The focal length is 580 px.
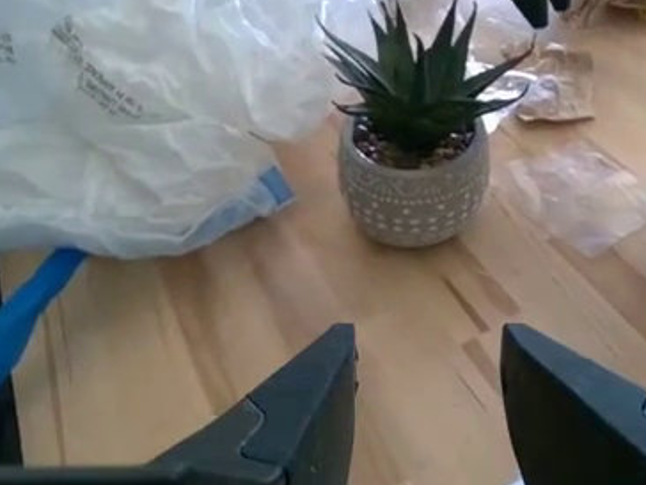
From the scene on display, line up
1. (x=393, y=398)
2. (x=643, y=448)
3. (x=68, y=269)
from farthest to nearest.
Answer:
1. (x=68, y=269)
2. (x=393, y=398)
3. (x=643, y=448)

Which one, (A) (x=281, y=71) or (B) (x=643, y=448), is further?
(A) (x=281, y=71)

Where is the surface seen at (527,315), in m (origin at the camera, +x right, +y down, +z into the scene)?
(0.116, 0.041, 0.315)

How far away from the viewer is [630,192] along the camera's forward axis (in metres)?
0.36

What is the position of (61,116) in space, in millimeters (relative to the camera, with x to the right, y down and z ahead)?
(-163, -79, 380)

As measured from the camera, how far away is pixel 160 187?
0.35 meters

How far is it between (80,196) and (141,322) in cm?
8.3

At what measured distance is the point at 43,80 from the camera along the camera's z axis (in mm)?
376

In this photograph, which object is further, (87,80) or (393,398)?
(87,80)

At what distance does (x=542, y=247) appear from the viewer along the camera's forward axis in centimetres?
34.3

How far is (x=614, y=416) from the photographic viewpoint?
6.5 centimetres

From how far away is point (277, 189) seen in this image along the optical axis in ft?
1.25

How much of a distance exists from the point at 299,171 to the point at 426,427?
0.700ft

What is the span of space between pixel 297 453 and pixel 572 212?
0.34 meters

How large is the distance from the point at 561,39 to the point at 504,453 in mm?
367

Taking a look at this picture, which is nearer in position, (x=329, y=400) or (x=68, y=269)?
(x=329, y=400)

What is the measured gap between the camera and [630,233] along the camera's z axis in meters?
0.34

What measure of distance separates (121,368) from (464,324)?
7.80 inches

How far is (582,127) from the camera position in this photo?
407 millimetres

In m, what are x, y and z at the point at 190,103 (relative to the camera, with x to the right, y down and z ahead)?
(-0.079, -0.083, 0.359)

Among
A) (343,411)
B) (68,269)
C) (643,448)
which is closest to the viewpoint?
(643,448)

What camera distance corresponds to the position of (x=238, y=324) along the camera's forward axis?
1.140 feet

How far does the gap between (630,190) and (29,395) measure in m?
0.39
